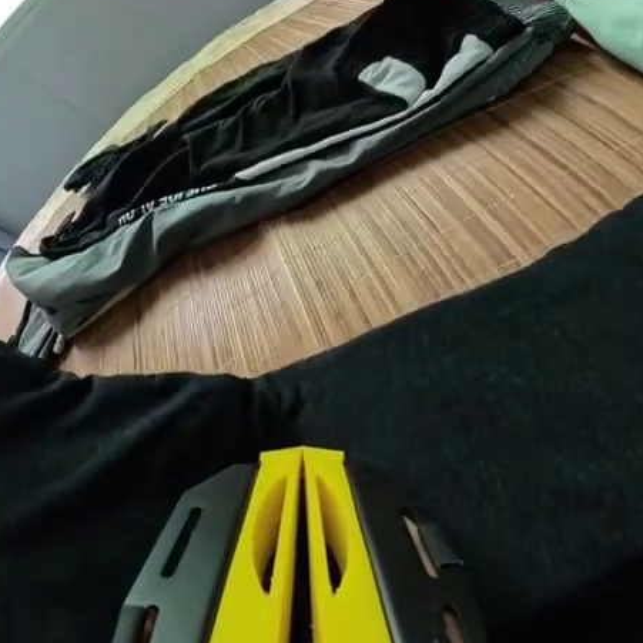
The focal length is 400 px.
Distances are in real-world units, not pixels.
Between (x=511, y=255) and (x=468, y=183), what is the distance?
95mm

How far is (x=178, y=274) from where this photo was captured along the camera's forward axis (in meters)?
0.494

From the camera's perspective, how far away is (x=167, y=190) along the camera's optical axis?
537 millimetres

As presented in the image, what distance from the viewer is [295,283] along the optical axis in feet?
1.233

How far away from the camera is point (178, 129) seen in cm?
55.8

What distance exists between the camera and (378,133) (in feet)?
1.321

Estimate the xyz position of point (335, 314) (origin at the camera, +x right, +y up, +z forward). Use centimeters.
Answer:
(1.2, 0.6, 33.3)

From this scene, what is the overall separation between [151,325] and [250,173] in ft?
0.698

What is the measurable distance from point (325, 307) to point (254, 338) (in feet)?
0.243

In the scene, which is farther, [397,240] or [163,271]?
[163,271]

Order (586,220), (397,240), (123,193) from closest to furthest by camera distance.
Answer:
1. (586,220)
2. (397,240)
3. (123,193)

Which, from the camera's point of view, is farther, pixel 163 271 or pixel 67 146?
pixel 67 146

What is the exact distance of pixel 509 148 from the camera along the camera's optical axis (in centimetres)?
34.8

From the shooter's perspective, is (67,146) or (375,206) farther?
(67,146)

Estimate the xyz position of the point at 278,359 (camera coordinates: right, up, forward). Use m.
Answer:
(-0.036, -0.032, 0.338)

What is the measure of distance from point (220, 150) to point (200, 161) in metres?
0.031

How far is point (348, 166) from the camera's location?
1.324 feet

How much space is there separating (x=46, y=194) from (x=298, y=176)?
2.133 meters

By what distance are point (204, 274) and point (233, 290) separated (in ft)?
0.211

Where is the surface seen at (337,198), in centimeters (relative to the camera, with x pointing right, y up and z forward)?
(1.6, 12.7, 41.5)

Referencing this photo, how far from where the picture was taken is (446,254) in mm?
315

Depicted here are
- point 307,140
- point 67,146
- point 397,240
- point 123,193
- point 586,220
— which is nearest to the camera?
point 586,220

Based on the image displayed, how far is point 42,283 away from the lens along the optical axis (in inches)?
20.76
